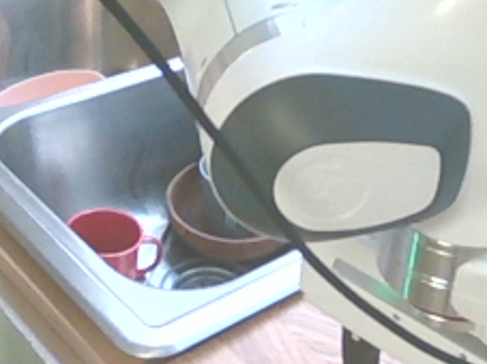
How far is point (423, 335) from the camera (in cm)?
47.5
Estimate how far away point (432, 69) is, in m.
0.341
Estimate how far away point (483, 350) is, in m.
0.448
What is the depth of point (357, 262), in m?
0.491
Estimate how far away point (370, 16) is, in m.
0.344
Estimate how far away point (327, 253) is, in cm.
50.8
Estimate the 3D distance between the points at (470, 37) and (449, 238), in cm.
10.2
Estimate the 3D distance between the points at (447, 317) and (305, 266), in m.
0.111
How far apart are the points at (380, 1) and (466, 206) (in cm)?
10.3
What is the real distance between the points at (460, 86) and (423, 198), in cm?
4.8
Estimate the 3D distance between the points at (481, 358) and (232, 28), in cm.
21.9
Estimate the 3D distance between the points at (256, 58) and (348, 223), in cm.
8.0
